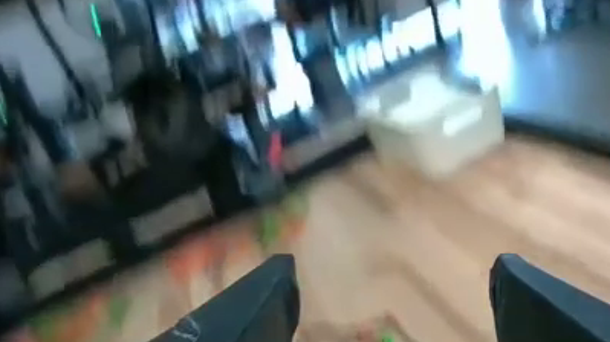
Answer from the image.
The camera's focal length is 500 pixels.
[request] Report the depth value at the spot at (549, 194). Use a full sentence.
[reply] From where the picture was taken, the spot at (549, 194) is about 398 mm away.
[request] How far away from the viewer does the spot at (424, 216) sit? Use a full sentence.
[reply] From the viewpoint of this photo, the spot at (424, 216) is 441 mm away.
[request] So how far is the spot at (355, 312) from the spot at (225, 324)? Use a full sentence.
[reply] The distance from the spot at (355, 312) to the spot at (225, 324) is 313 mm.
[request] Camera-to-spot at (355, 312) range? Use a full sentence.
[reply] The spot at (355, 312) is at a depth of 370 mm.
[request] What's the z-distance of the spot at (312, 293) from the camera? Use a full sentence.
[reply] Along the camera's viewing axis, the spot at (312, 293) is 408 mm out.
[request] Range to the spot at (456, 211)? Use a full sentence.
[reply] The camera sees the spot at (456, 211) at a depth of 429 mm.
